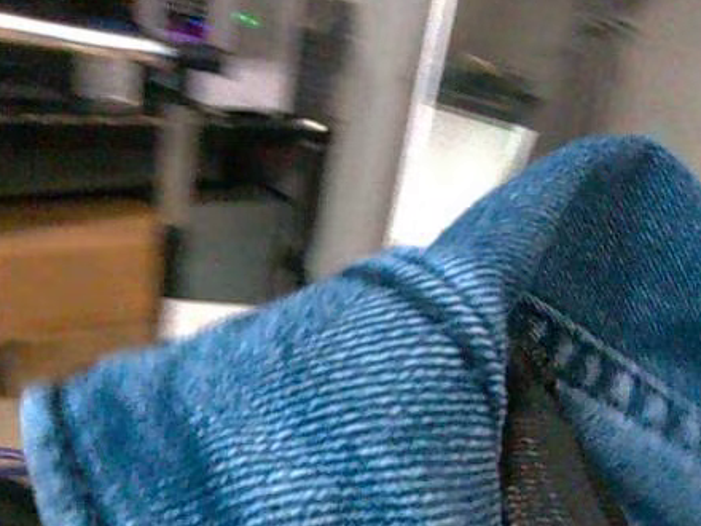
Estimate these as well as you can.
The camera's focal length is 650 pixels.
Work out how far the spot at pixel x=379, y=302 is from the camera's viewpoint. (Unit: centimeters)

6.5

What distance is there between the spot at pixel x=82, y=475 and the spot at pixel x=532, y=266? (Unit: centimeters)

5.7

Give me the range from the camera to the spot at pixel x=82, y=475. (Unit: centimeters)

6.7

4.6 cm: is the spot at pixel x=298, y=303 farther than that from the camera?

Yes

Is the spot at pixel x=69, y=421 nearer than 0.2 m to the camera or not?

Yes

